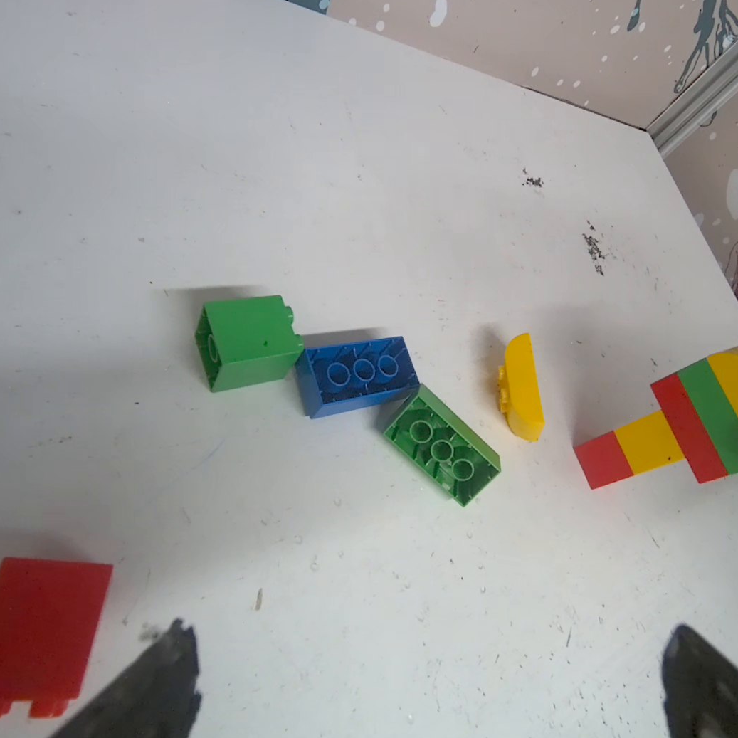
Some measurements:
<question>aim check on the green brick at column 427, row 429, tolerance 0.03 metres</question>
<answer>no</answer>
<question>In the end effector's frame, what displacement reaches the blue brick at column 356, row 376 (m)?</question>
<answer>0.04 metres to the left; 0.03 metres down; 0.17 metres forward</answer>
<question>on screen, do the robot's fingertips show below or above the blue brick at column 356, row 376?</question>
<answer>below</answer>
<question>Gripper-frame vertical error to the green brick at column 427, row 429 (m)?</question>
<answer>0.06 metres down</answer>
